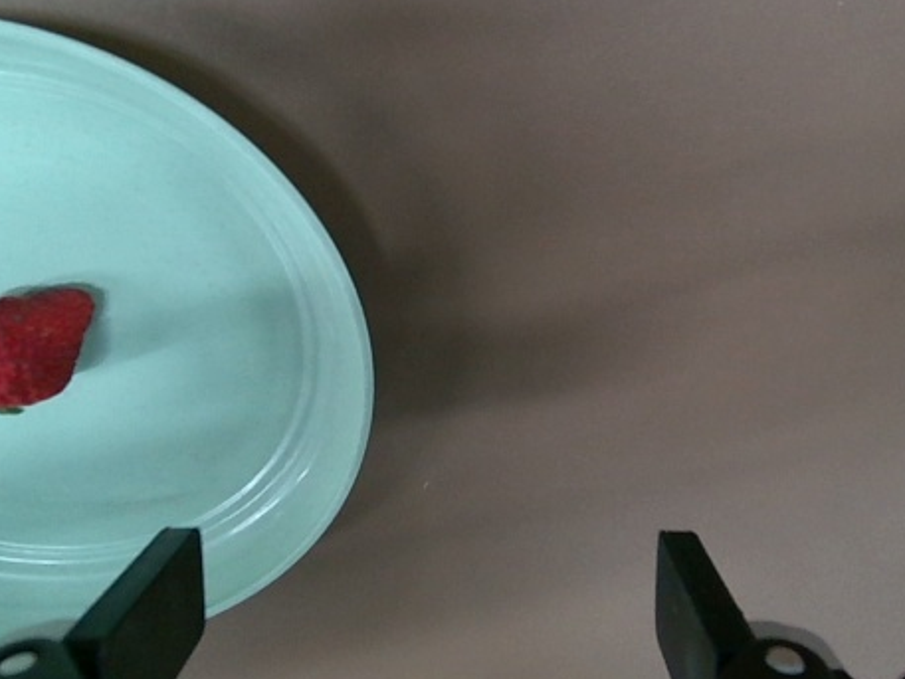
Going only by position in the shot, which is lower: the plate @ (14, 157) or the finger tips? the finger tips
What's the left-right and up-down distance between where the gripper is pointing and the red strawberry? 11.4 cm left / 3.3 cm up
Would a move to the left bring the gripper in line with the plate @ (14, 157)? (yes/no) yes
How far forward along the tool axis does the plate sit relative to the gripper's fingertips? 4.4 cm
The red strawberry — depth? 20.1 cm
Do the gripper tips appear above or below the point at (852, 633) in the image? above
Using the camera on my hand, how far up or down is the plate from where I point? 8.5 cm up
